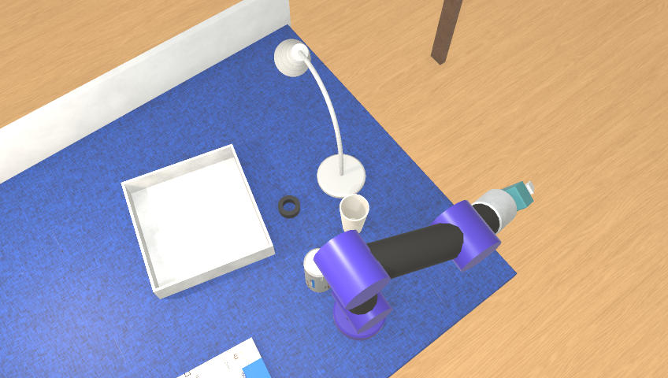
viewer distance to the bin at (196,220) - 1.4 m
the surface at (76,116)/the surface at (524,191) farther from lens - The surface at (76,116)
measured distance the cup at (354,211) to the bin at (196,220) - 0.4 m
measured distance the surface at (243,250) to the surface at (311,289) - 0.2 m
